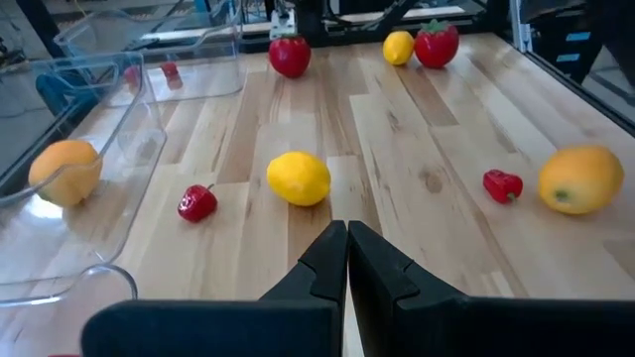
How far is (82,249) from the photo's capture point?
11.84 inches

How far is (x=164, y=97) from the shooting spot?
51.1 centimetres

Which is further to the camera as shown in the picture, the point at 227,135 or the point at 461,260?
the point at 227,135

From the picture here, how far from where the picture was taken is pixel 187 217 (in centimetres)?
30.7

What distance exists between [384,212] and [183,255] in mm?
190

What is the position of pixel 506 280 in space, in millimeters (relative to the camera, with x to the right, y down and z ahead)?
(147, 78, 251)

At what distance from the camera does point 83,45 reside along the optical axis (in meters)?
0.49

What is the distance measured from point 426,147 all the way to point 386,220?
0.12 metres

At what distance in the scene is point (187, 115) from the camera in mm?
468

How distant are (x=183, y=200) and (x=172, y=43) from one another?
0.50 metres

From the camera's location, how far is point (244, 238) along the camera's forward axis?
298 mm

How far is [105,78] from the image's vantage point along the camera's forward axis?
447 mm

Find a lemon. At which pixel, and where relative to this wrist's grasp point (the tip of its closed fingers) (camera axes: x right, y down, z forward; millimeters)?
[299,178], offset (-29, -21, 191)

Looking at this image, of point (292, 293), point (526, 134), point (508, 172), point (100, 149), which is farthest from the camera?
point (100, 149)

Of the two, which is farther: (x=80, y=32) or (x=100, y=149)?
(x=80, y=32)

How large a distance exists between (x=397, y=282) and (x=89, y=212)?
374 mm

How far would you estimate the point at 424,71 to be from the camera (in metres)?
0.52

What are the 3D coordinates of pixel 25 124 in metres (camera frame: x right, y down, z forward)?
(-0.414, -0.080, 0.447)
